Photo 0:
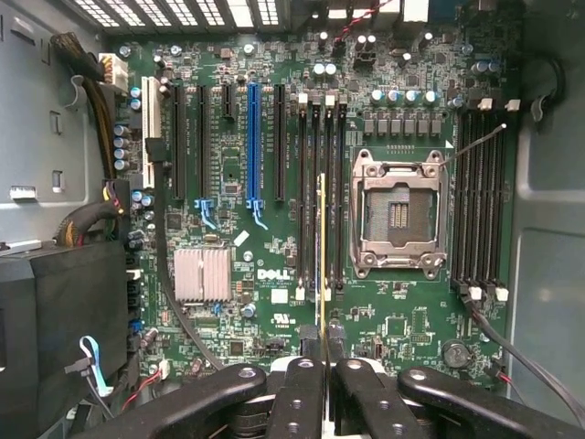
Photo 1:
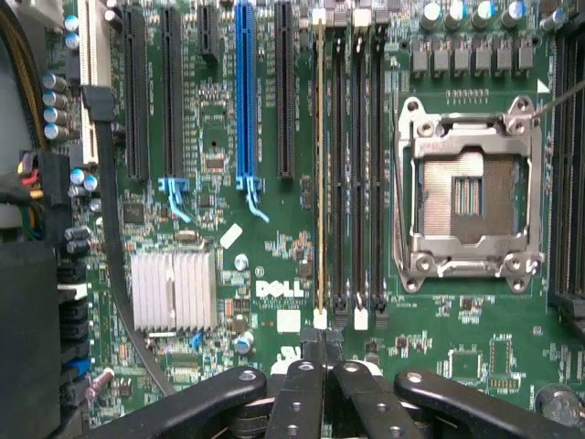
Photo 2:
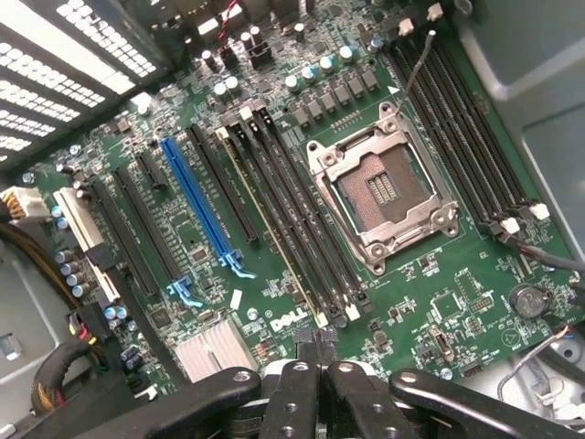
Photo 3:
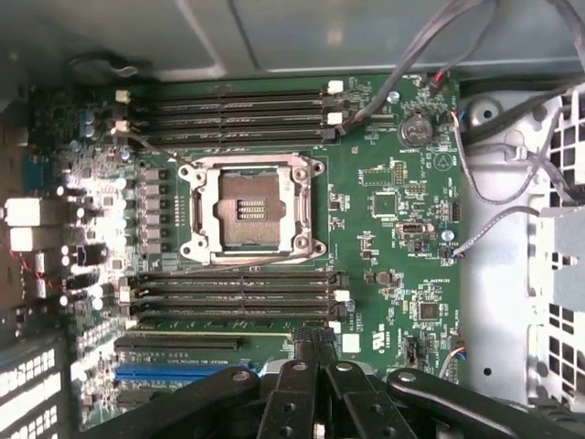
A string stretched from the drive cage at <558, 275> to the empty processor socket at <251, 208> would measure 18 centimetres.
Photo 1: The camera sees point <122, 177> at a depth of 20 centimetres.
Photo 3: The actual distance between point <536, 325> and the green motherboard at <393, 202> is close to 14 centimetres.
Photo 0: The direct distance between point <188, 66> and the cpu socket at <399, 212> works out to 21 centimetres.
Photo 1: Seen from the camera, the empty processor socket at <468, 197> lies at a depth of 19 centimetres.
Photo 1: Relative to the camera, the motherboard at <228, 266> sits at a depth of 20 centimetres.
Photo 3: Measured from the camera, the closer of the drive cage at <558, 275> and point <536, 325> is the drive cage at <558, 275>.
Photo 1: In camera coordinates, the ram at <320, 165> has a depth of 18 centimetres.
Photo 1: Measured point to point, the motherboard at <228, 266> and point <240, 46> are 12 centimetres apart.
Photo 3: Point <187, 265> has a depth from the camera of 26 centimetres.
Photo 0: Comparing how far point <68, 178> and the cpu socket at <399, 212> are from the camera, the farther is the cpu socket at <399, 212>.
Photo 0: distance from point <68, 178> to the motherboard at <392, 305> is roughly 26 centimetres
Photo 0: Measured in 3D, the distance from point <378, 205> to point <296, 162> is 7 centimetres.
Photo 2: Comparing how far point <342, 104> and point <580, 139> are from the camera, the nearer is point <580, 139>.
